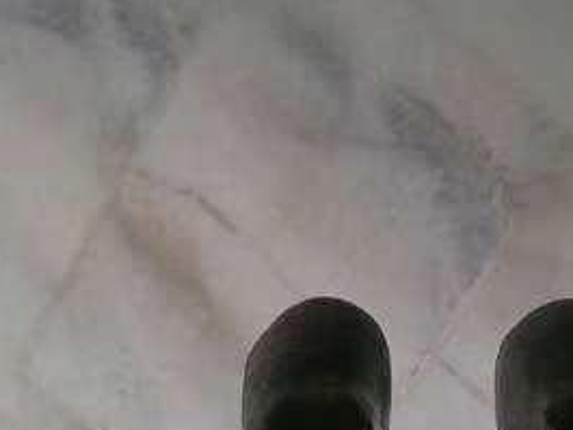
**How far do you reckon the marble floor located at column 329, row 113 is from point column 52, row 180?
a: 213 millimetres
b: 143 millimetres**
a

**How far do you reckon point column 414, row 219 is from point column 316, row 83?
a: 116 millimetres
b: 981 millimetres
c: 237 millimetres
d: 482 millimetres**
a

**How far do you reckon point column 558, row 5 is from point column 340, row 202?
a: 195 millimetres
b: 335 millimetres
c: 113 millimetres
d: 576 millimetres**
a

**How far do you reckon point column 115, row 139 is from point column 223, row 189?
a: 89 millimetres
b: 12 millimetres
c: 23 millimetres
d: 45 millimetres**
a

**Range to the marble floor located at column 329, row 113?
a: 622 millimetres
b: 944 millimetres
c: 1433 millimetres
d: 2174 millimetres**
a

